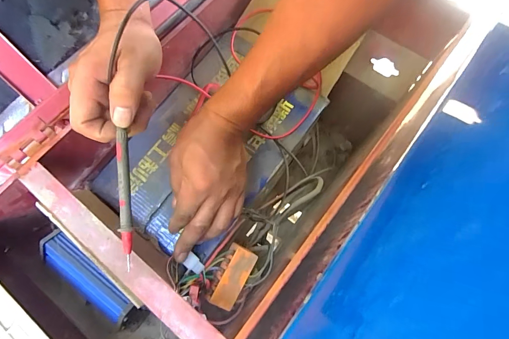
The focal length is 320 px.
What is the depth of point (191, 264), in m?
0.385
